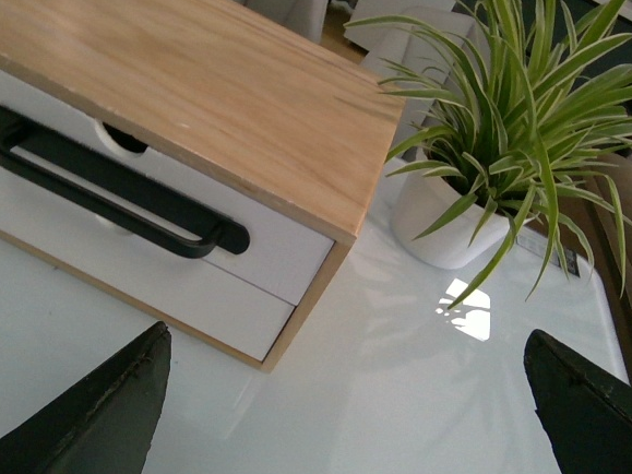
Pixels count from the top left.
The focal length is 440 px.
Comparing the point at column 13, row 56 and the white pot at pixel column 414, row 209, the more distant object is the white pot at pixel column 414, row 209.
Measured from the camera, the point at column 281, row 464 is 37.4cm away.
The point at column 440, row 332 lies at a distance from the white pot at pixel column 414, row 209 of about 16.5cm.
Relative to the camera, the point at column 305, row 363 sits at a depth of 45.0cm.
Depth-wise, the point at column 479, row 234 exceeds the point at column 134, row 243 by 18.9cm.
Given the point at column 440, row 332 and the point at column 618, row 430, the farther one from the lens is the point at column 440, row 332.
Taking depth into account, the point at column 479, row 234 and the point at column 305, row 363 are 26.7cm apart.
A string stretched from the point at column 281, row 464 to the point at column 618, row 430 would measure 35.4cm.
